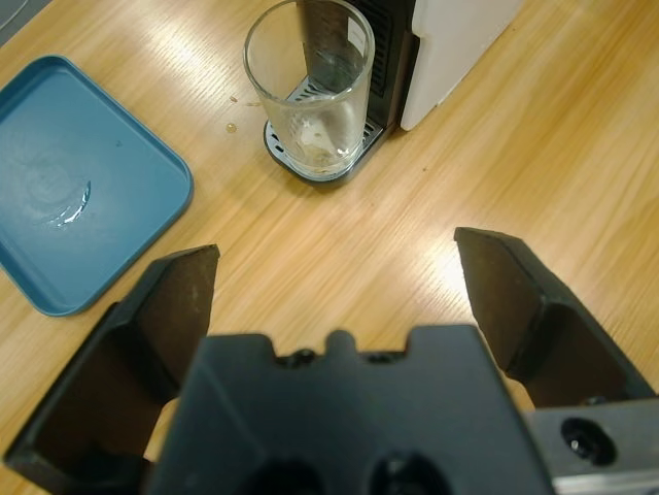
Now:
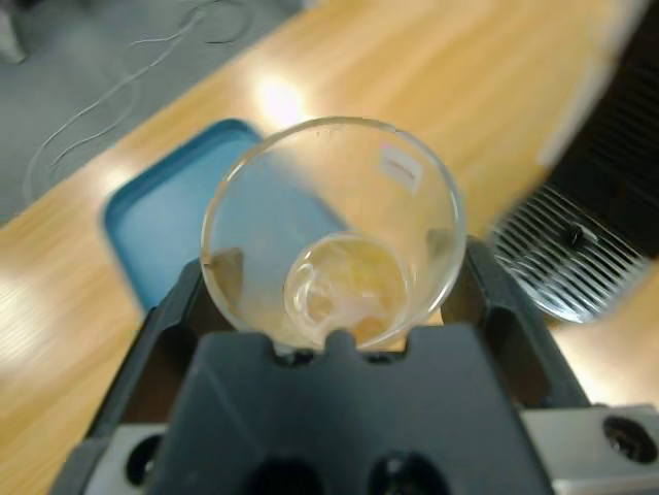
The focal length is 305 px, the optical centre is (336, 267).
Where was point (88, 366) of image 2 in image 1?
out of view
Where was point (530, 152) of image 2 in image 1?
hidden
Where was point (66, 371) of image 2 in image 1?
out of view
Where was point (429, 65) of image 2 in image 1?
out of view
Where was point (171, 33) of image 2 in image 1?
out of view
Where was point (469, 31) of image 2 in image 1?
out of view
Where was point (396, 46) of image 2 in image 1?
out of view
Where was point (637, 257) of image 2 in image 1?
[372, 128]
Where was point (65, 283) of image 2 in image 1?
out of view
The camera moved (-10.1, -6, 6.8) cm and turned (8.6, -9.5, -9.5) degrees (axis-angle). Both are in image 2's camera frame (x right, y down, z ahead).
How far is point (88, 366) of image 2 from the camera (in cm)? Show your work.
Same point in image 1: out of view, so can't triangulate
Depth by eye ≈ 24.0 cm
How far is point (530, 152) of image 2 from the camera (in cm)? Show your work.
Same point in image 1: hidden, so can't triangulate
Depth by eye ≈ 24.9 cm
